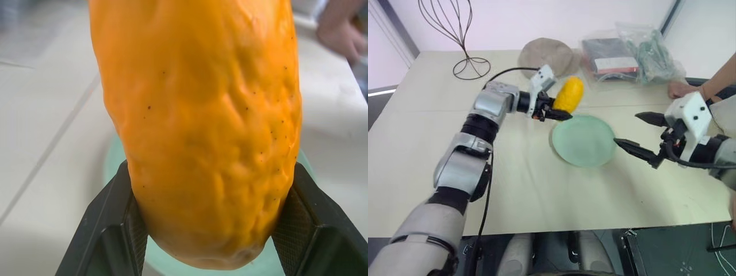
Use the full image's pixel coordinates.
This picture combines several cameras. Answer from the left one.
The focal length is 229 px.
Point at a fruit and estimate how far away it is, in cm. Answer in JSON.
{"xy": [201, 121], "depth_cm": 5.1}
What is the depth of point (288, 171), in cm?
6.3
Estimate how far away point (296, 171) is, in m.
0.072
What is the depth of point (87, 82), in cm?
28.4
